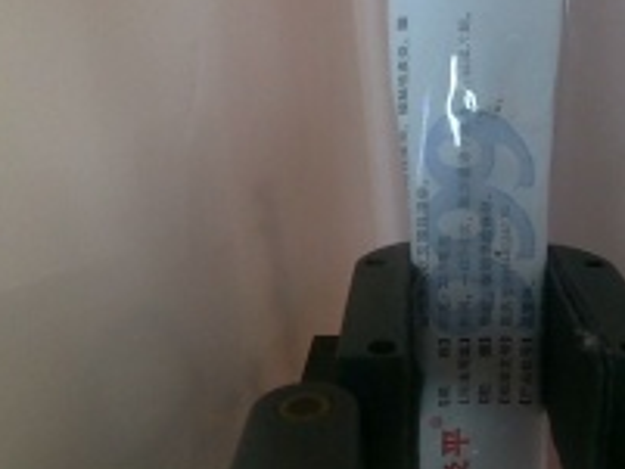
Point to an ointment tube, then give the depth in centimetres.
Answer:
(483, 169), 8.8 cm
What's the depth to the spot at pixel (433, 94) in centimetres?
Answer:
I'd say 8.8 cm.
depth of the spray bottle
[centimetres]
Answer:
I can't find the spray bottle in this picture.
